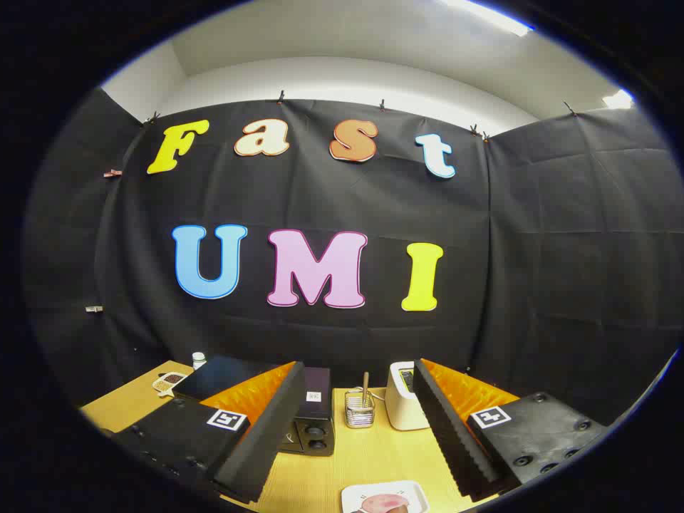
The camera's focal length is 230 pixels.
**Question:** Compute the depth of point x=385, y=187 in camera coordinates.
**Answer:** About 35.9 inches.

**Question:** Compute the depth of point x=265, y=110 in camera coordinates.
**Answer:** About 34.3 inches.

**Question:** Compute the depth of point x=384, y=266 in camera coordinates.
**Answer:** About 34.9 inches.

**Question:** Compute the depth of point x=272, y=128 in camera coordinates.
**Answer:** About 34.3 inches.

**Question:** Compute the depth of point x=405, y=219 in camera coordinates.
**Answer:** About 35.9 inches.

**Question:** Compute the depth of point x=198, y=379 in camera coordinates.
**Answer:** About 15.1 inches.

